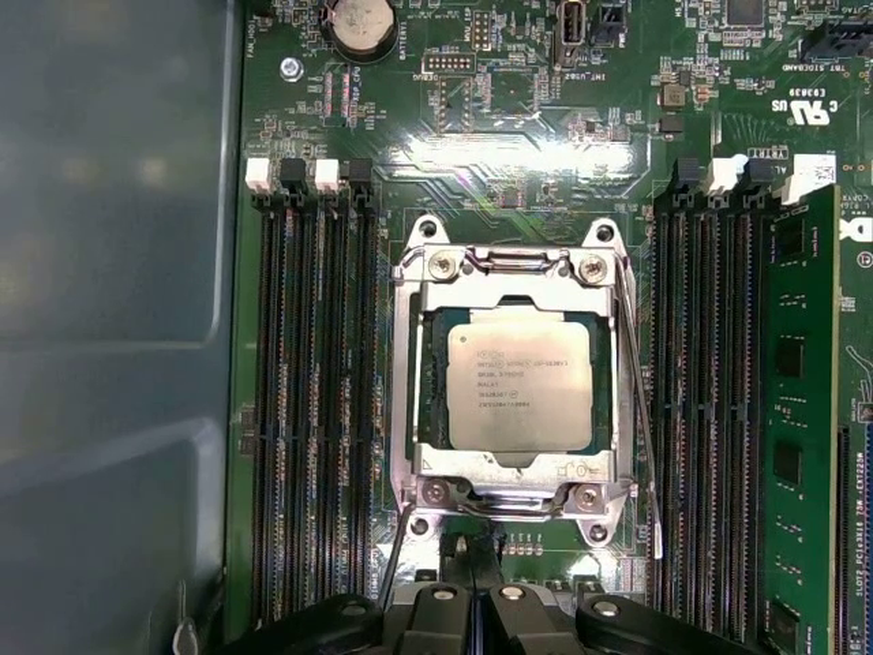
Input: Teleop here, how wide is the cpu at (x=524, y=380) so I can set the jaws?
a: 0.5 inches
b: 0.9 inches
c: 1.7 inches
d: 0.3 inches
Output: c
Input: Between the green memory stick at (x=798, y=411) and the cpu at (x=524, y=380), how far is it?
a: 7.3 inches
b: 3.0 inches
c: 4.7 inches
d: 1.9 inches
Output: b
